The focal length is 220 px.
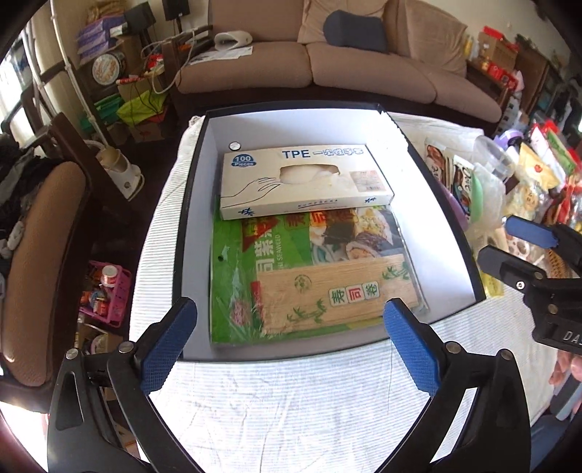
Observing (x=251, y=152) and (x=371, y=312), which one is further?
(x=251, y=152)

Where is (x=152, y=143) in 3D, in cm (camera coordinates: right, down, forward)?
(-81.6, -54.4, 108.2)

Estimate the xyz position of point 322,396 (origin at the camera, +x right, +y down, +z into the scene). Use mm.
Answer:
(38, 188, 209)

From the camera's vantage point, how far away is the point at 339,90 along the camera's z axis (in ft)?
2.692

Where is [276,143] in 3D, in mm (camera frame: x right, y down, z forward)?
(-22, -158, 365)

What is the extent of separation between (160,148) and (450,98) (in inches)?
63.17

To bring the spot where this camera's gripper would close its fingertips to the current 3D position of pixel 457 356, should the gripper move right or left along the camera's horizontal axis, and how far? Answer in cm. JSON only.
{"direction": "right", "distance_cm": 6.2}

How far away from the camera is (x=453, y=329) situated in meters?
0.238

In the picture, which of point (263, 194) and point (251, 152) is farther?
point (251, 152)

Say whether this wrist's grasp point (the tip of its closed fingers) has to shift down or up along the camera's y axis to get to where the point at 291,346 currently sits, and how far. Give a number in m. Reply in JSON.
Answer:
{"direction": "down", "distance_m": 0.094}

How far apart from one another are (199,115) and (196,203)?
3.081 ft

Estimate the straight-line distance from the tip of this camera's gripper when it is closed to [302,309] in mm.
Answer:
134

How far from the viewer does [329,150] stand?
0.372 m

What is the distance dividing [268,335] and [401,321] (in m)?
0.186

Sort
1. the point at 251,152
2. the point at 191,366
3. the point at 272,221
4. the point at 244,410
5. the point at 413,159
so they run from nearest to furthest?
the point at 244,410 < the point at 191,366 < the point at 413,159 < the point at 272,221 < the point at 251,152

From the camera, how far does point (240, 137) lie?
0.344m

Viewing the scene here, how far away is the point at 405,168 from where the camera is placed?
0.278 metres

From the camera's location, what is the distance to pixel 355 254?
294mm

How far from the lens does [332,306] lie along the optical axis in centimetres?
25.4

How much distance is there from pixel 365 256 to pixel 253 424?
261mm

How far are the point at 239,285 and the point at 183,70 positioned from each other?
1010mm

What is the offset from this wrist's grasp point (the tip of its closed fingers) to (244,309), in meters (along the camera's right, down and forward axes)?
(-0.053, 0.053, 0.121)

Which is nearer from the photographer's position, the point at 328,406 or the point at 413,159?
the point at 328,406

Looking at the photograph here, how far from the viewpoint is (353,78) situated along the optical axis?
77.1 cm

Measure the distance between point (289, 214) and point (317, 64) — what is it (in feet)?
2.759

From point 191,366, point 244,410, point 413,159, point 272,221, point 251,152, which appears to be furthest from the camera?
point 251,152

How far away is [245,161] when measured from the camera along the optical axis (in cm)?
35.1
